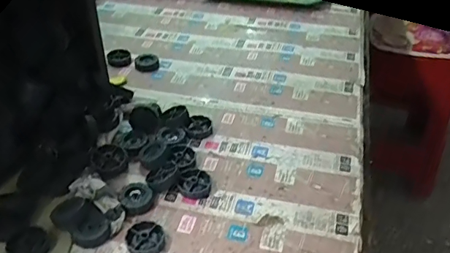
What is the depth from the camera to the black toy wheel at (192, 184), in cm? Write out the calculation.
Edges: (177, 184), (211, 184)
Actual size across the line of sight ≈ 4.0 cm
Size in pixels = 211 - 177 = 34 px
Focal length ≈ 450 px
Depth = focal length · actual size / size in pixels = 450 · 4.0 / 34 = 52.9 cm
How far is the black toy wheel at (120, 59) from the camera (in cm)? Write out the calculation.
Edges: (106, 58), (131, 58)
Actual size across the line of sight ≈ 4.0 cm
Size in pixels = 131 - 106 = 25 px
Depth = focal length · actual size / size in pixels = 450 · 4.0 / 25 = 72.0 cm
